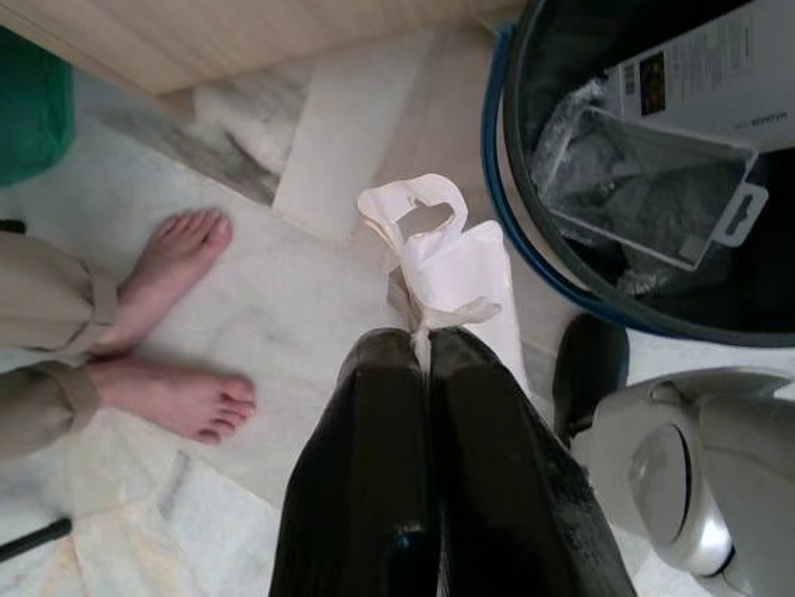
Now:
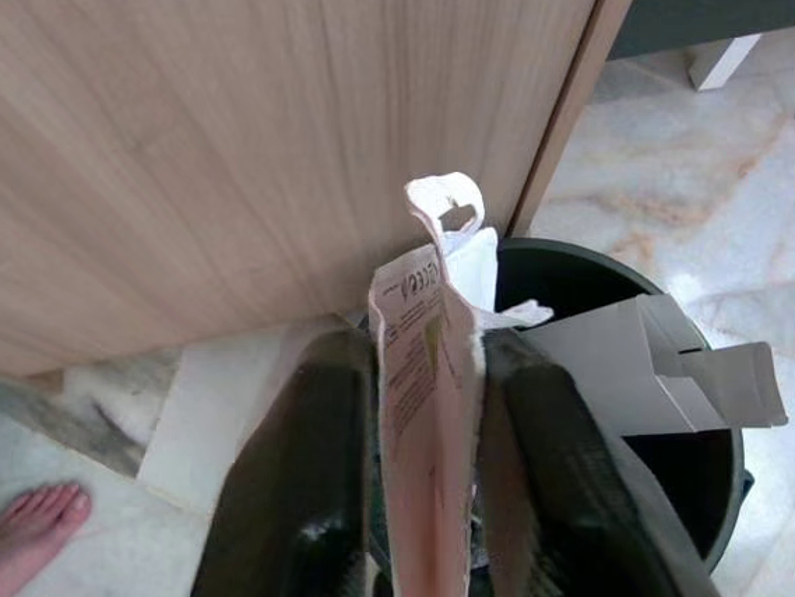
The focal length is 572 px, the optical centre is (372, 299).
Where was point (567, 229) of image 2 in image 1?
out of view
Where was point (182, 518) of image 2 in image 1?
[318, 246]
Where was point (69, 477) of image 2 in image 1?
[209, 204]
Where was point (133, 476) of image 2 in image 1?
[269, 204]
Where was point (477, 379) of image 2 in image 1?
on the gripper
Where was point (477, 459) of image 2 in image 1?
on the gripper
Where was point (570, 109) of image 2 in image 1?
out of view
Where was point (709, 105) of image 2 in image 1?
out of view
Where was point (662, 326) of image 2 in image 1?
out of view
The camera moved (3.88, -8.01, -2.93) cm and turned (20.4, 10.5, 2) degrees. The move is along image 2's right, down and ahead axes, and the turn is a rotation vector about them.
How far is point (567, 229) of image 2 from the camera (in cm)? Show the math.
Match in image 1: out of view, so can't triangulate
Depth: about 78.1 cm
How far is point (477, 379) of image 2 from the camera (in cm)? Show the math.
Match in image 1: it moves with the camera, so can't triangulate
Depth: about 8.0 cm
